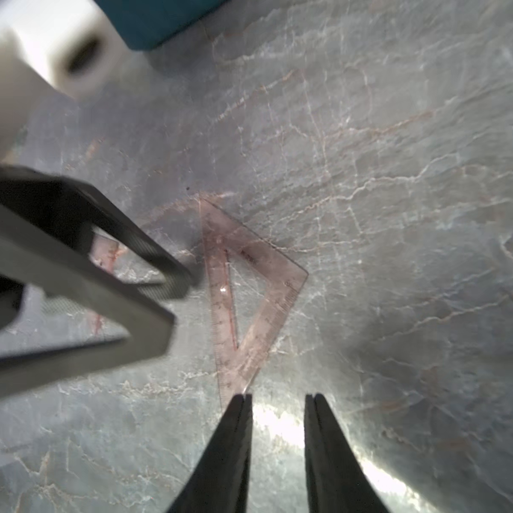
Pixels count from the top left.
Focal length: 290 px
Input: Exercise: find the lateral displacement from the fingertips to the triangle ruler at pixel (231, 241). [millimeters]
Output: 26 millimeters to the left
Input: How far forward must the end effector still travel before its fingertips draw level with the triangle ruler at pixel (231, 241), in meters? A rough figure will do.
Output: 0.09 meters
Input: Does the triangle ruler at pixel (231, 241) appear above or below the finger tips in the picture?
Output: above
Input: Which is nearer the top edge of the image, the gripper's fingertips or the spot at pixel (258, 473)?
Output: the gripper's fingertips
